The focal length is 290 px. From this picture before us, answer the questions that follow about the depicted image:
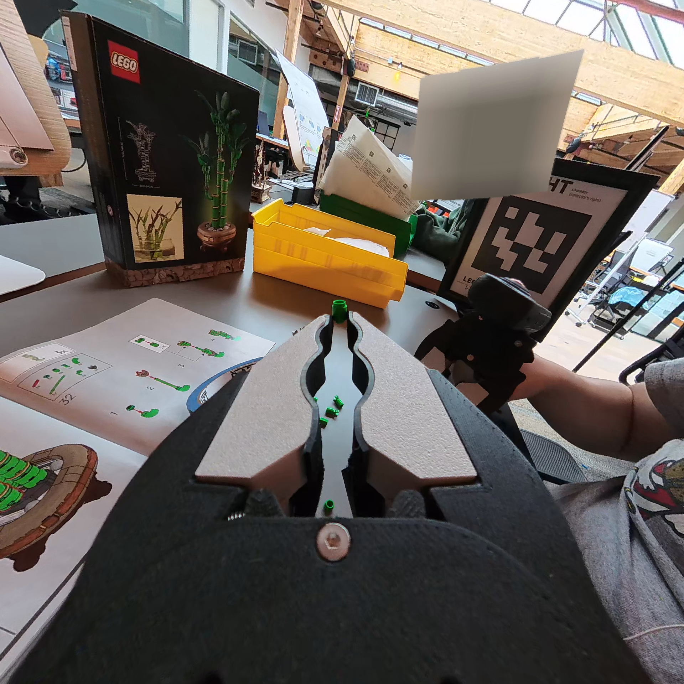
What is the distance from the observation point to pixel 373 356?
0.10 m

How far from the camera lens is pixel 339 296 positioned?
1.829 ft

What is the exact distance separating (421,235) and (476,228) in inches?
16.32

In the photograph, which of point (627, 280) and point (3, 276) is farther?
point (627, 280)

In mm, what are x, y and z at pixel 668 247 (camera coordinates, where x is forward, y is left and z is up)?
(4393, -5004, 1448)

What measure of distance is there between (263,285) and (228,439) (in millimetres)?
462

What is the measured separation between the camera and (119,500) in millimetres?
61

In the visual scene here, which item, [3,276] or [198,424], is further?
[3,276]

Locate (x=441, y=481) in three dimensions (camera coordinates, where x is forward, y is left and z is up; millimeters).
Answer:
(64, -22, -31)

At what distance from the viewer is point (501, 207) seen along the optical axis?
0.57 m

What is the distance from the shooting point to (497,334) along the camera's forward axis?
27.1 centimetres

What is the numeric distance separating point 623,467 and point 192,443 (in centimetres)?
222.1

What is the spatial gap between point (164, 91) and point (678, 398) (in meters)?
0.65

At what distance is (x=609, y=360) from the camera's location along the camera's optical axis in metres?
2.85

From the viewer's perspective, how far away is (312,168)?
1.25 m

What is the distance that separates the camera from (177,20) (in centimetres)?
449.4

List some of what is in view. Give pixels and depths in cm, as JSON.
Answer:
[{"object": "yellow bin", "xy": [325, 259], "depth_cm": 51.4}, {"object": "worktop", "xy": [229, 296], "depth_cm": 44.5}]

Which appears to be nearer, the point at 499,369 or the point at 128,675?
the point at 128,675
